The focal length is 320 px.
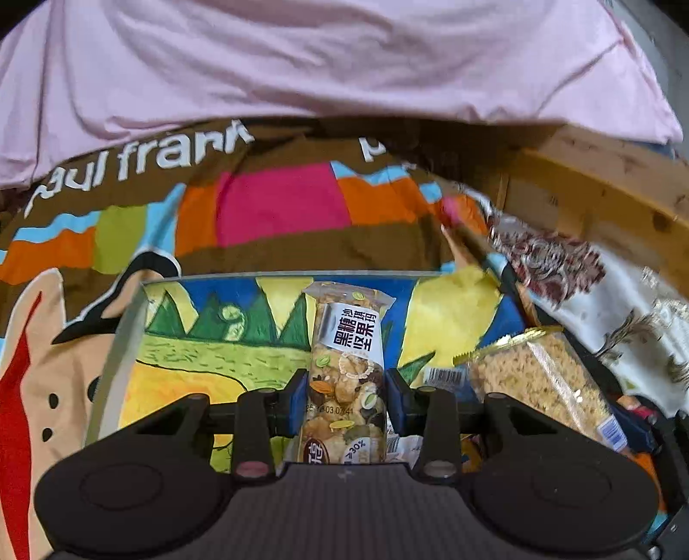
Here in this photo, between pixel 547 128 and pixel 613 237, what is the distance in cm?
22.2

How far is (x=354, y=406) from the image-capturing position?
0.417 feet

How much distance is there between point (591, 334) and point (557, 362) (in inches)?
6.70

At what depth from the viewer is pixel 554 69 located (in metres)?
0.328

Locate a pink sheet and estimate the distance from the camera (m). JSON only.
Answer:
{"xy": [344, 64], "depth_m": 0.362}

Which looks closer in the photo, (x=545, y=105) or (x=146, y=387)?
(x=146, y=387)

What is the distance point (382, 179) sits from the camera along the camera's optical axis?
0.382m

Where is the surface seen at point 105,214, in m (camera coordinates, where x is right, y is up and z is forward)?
(-0.282, 0.098, 0.285)

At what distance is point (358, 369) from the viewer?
0.457 ft

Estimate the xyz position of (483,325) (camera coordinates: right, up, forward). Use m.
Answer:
(0.130, -0.025, 0.283)

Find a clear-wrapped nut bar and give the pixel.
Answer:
[351, 340]

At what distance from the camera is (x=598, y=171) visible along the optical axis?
1.083 ft

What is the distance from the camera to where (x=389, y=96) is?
38.8 centimetres

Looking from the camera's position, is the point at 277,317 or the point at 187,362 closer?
the point at 187,362

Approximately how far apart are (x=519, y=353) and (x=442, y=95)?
0.399 metres

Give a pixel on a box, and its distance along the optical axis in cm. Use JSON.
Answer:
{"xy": [128, 327], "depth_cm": 24.3}

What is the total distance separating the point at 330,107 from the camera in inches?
15.58

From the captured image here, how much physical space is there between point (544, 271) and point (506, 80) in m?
0.307

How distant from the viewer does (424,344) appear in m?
0.284

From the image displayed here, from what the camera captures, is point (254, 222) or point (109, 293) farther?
point (254, 222)
